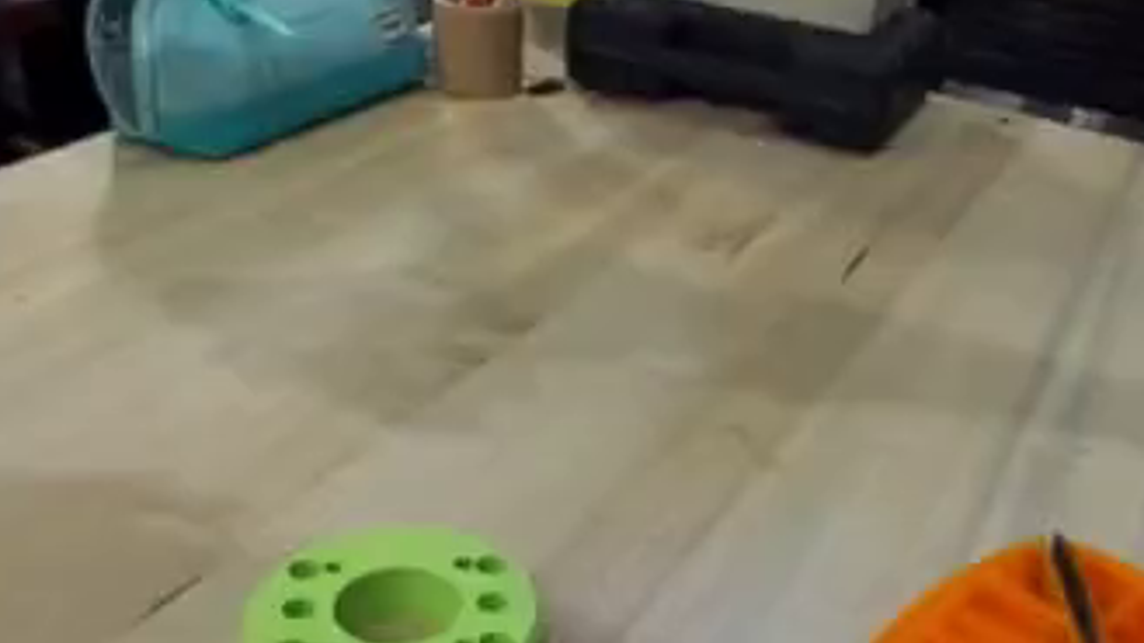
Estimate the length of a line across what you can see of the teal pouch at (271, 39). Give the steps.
Real size ≈ 20.9 cm
Opposite edges: (95, 73), (417, 12)
Apparent size = √((417 - 95)² + (73 - 12)²) = 328 px
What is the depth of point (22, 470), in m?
0.460
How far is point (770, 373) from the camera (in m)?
0.582
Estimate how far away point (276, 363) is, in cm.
54.1
